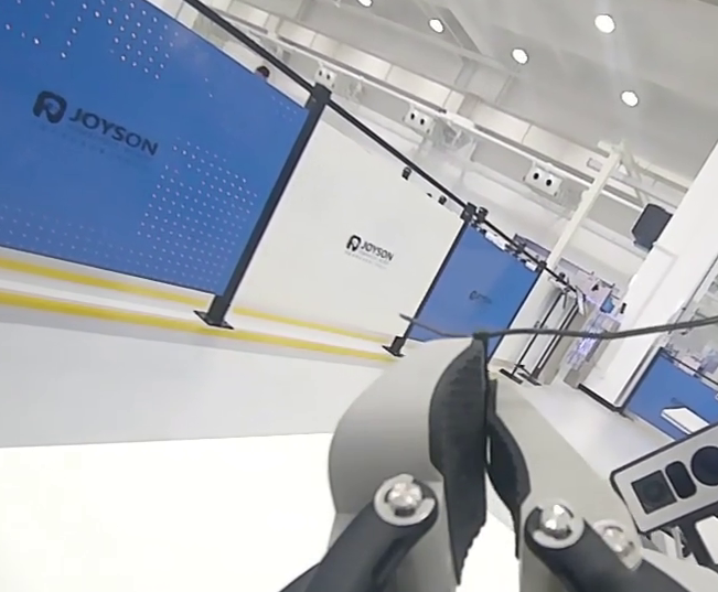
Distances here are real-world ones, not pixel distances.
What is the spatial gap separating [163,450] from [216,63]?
1904 millimetres

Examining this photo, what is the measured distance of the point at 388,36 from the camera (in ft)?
21.328

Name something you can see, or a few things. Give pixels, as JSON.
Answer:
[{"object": "thin black zip tie", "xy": [668, 327]}]

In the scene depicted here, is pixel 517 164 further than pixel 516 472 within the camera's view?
Yes

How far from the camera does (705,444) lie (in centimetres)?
20.1

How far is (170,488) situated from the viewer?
458 mm

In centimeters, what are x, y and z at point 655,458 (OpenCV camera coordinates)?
(13.4, 7.2, 21.4)

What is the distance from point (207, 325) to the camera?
255.6cm

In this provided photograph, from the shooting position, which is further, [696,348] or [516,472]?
[696,348]

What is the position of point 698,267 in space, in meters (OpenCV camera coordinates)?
(2.721, -0.284, 3.907)

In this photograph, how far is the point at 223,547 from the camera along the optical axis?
1.368ft

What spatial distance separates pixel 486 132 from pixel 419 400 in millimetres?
6485

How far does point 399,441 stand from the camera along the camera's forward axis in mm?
102

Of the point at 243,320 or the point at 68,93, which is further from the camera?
the point at 243,320

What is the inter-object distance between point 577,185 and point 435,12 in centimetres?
244.2

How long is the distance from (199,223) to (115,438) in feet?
3.532

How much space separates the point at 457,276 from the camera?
3.818 meters

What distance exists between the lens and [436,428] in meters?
0.103
